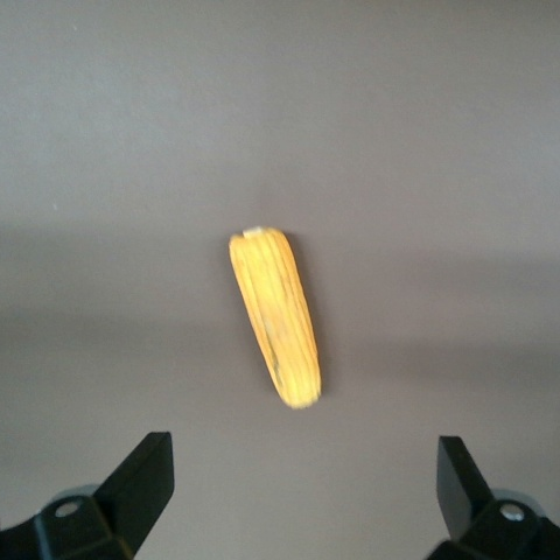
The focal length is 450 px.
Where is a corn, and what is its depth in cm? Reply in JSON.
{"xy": [261, 257], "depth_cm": 35.2}
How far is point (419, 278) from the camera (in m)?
0.396
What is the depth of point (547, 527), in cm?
10.4
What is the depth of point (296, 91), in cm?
36.5
